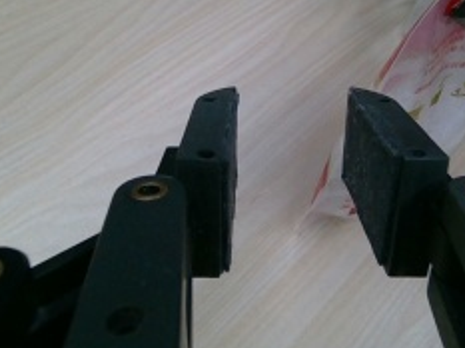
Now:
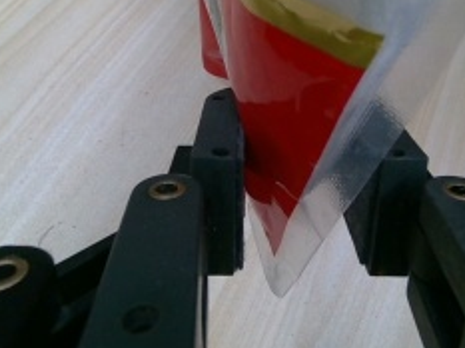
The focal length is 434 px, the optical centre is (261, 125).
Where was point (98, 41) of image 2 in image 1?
[302, 84]
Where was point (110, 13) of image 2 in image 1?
[312, 67]
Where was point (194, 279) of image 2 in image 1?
on the gripper
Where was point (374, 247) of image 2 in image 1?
on the gripper
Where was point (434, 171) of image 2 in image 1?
out of view
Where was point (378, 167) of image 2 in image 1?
on the gripper
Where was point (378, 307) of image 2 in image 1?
out of view
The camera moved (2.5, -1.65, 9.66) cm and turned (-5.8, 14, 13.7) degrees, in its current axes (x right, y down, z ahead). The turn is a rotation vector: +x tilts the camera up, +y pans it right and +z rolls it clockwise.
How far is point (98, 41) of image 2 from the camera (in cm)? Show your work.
In image 1: (302, 84)
Lens distortion: small
With the camera's turn undone = (302, 84) rotated by (5.8, -14, -13.7) degrees = (179, 43)
Parallax in x = 179 - 98 = 81 px
Pixels from centre = 179 - 261 = -82 px
Depth = (focal length * move right - pixels from centre * move ahead) / parallax = (434 * 2.5 - (-82) * 9.66) / 81 = (1085 - (-792.12)) / 81 = 1877.12 / 81 = 23.2 cm
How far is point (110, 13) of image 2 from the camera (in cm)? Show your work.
In image 1: (312, 67)
Lens distortion: small
With the camera's turn undone = (312, 67) rotated by (5.8, -14, -13.7) degrees = (185, 23)
Parallax in x = 185 - 110 = 75 px
Pixels from centre = 185 - 261 = -76 px
Depth = (focal length * move right - pixels from centre * move ahead) / parallax = (434 * 2.5 - (-76) * 9.66) / 75 = (1085 - (-734.16)) / 75 = 1819.16 / 75 = 24.3 cm
